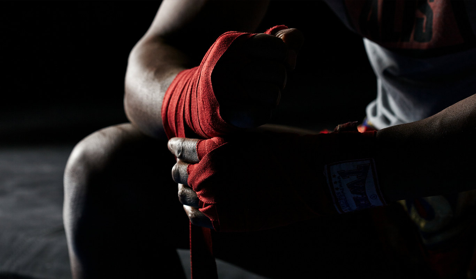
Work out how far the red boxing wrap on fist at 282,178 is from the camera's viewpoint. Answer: 51.5 centimeters
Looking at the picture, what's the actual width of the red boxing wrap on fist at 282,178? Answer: 9.6 centimeters
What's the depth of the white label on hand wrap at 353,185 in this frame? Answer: 51.5 centimeters
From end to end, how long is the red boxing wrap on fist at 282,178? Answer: 19.6 centimeters
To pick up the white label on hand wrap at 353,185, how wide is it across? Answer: 6.4 centimeters
